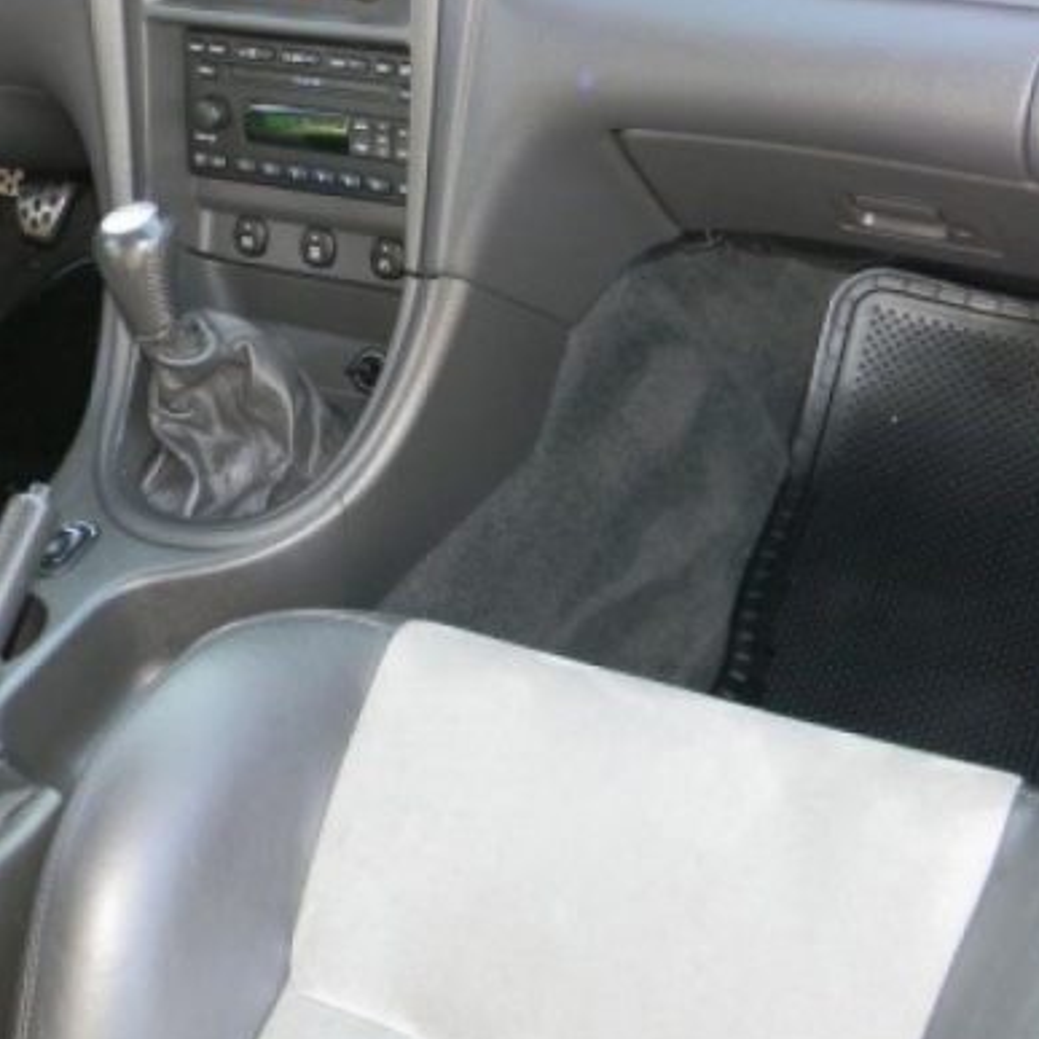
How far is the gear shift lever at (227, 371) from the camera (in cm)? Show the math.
Opposite edges: (95, 233), (316, 480)
True size: about 35.8 cm
Size in pixels = sqrt((316 - 95)^2 + (480 - 233)^2) = 331 px
Focal length: about 1970 px
Distance = focal length * true size / size in pixels = 1970 * 35.8 / 331 = 213.1 cm
